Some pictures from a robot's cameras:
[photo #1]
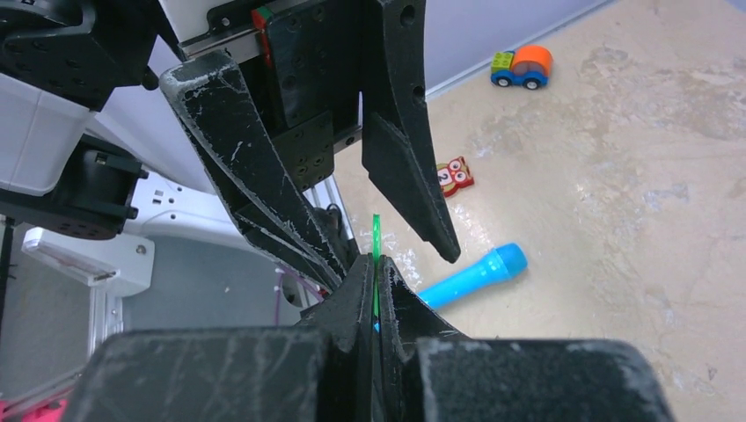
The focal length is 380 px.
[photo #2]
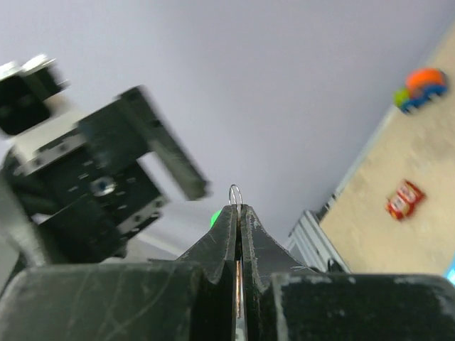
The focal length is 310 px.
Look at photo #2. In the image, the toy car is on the right.
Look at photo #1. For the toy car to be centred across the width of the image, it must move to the left.
